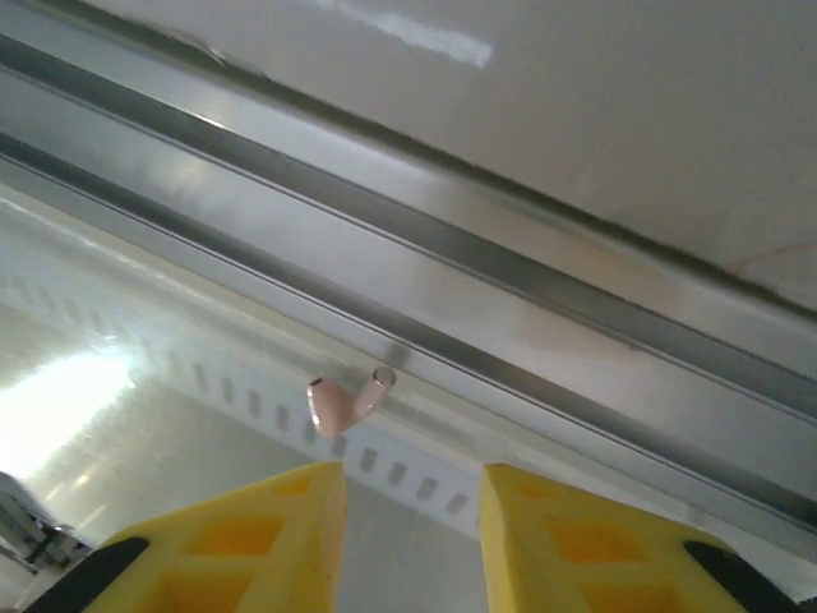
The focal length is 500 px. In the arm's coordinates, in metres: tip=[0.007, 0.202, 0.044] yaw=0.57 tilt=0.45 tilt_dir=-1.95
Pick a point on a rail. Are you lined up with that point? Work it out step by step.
Rail: pixel (601, 378)
Spot straight below the gripper: (470, 349)
Offset right in the image ≈ 0.029 m
Offset up in the image ≈ 0.004 m
Image right, in the arm's axes = (cos(yaw), sin(yaw)) = (cos(0.57), sin(0.57)) = (0.842, 0.540)
Image up, in the arm's axes = (-sin(yaw), cos(yaw)) = (-0.540, 0.842)
Move = offset right × image right + offset up × image up = 0.029 × (0.842, 0.540) + 0.004 × (-0.540, 0.842) = (0.022, 0.019) m
New position = tip + move = (0.007, 0.202) + (0.022, 0.019) = (0.029, 0.221) m
Distance to move = √(0.022² + 0.019²) = 0.029 m
Lined up (within 0.02 m)? 0.029 ≥ 0.02, so no
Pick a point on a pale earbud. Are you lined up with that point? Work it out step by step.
Pale earbud: pixel (342, 397)
Spot straight below the gripper: (470, 349)
Offset right in the image ≈ -0.033 m
Offset up in the image ≈ -0.024 m
Image right, in the arm's axes = (cos(yaw), sin(yaw)) = (cos(0.57), sin(0.57)) = (0.842, 0.540)
Image up, in the arm's axes = (-sin(yaw), cos(yaw)) = (-0.540, 0.842)
Move = offset right × image right + offset up × image up = -0.033 × (0.842, 0.540) + (-0.024) × (-0.540, 0.842) = (-0.015, -0.038) m
New position = tip + move = (0.007, 0.202) + (-0.015, -0.038) = (-0.008, 0.164) m
Distance to move = √((-0.015)² + (-0.038)²) = 0.041 m
Lined up (within 0.02 m)? 0.041 ≥ 0.02, so no
